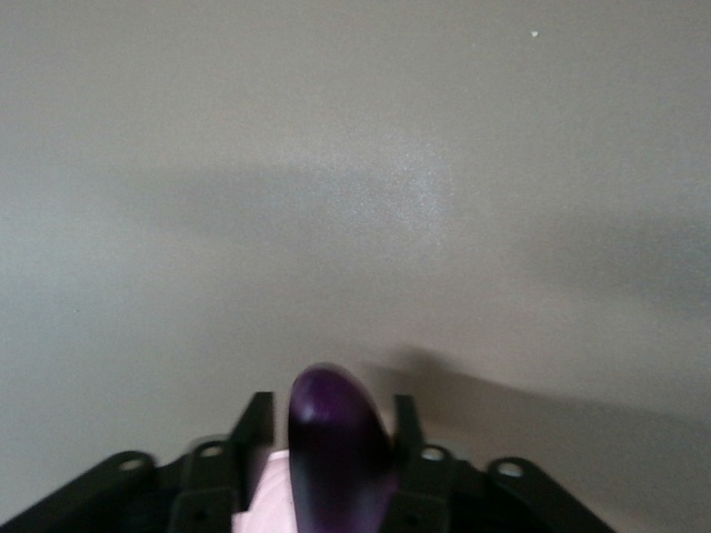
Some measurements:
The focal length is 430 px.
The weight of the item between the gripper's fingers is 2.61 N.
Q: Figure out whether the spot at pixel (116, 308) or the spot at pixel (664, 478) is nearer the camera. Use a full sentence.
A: Between the spot at pixel (664, 478) and the spot at pixel (116, 308), the one more in the foreground is the spot at pixel (664, 478).
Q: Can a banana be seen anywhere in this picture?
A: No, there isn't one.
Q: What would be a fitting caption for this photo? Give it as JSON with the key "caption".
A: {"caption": "A glossy purple eggplant between black gripper fingers in front of a plain grey surface"}
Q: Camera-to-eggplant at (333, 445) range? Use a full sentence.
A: The z-distance from the camera to the eggplant at (333, 445) is 148 mm.
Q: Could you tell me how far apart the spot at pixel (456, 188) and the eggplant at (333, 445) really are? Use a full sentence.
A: The straight-line distance between the spot at pixel (456, 188) and the eggplant at (333, 445) is 109 mm.
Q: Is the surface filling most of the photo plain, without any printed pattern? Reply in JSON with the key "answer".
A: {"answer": "yes"}
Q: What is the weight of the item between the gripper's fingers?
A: It weighs 2.61 N.
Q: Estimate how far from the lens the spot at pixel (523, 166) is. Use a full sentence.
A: From the lens, the spot at pixel (523, 166) is about 164 mm away.
